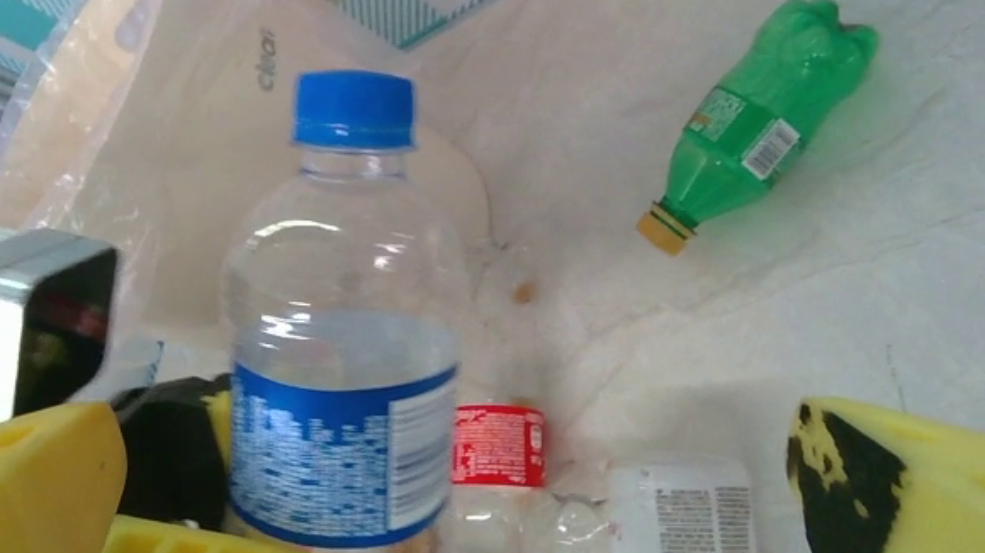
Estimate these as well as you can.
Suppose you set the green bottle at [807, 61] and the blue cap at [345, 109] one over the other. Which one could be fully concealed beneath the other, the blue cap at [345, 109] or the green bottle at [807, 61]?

the blue cap

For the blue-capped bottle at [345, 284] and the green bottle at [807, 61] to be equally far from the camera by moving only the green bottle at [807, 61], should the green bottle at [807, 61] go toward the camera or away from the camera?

toward the camera

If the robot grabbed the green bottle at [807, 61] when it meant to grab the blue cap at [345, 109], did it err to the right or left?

right

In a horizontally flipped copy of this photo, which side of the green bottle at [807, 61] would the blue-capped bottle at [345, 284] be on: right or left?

right

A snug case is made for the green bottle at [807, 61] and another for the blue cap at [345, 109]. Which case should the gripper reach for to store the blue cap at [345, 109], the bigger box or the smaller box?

the smaller box

